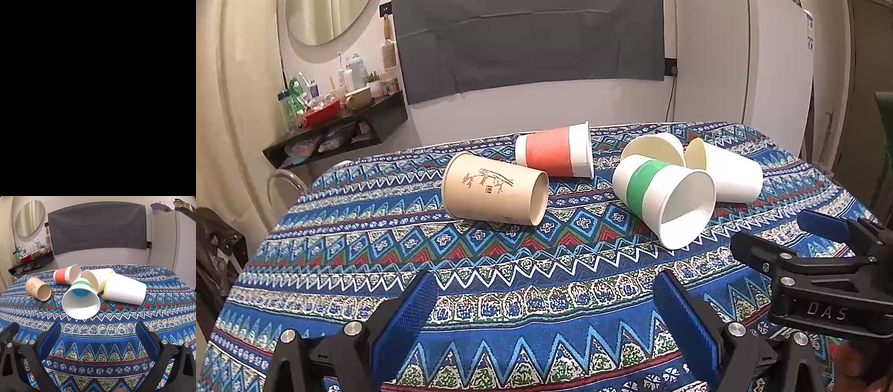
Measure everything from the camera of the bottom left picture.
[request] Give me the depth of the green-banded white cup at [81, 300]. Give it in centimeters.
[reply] roughly 22.9 centimeters
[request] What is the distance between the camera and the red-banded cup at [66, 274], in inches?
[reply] roughly 10.8 inches
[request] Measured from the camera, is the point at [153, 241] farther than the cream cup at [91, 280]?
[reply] yep
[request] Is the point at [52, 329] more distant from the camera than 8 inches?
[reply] nope
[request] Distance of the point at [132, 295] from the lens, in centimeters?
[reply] roughly 19.1 centimeters
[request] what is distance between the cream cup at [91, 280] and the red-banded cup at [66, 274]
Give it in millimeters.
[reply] roughly 94 millimeters
